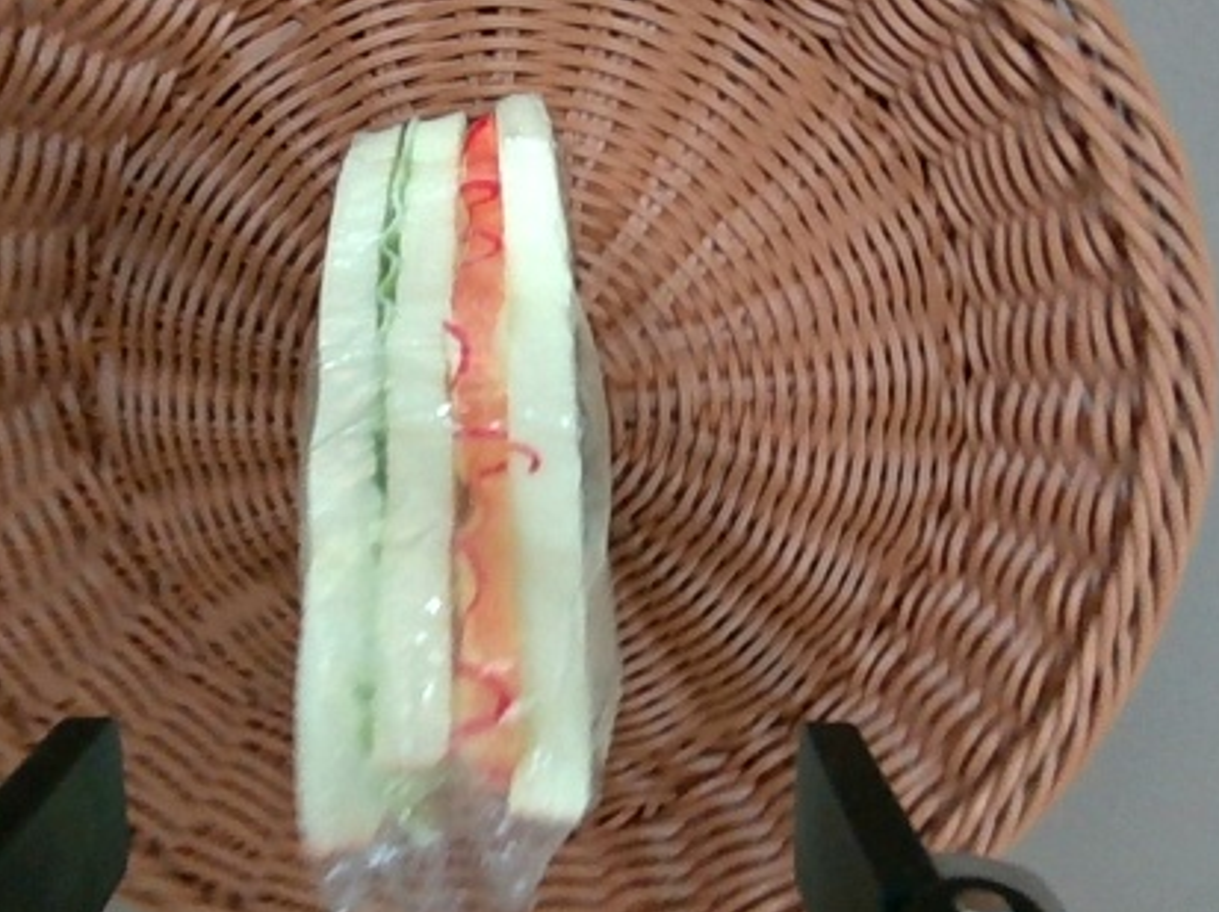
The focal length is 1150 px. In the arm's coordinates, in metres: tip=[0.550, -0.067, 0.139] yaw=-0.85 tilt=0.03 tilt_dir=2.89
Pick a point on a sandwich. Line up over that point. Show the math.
Sandwich: at (450, 506)
Going straight down, the gripper lands at: (481, 673)
Error right in the picture ≈ -0.006 m
Error up in the picture ≈ 0.022 m
Picture right, in the arm's axes = (cos(yaw), sin(yaw)) = (cos(-0.85), sin(-0.85)) = (0.660, -0.751)
Picture up, in the arm's axes = (-sin(yaw), cos(yaw)) = (0.751, 0.660)
Move = error right × picture right + error up × picture up = -0.006 × (0.660, -0.751) + 0.022 × (0.751, 0.660) = (0.013, 0.019) m
Target = tip + move = (0.550, -0.067) + (0.013, 0.019) = (0.563, -0.048) m
Length of the move = √(0.013² + 0.019²) = 0.023 m
Lined up to begin with (within 0.02 m)? 0.023 ≥ 0.02, so no
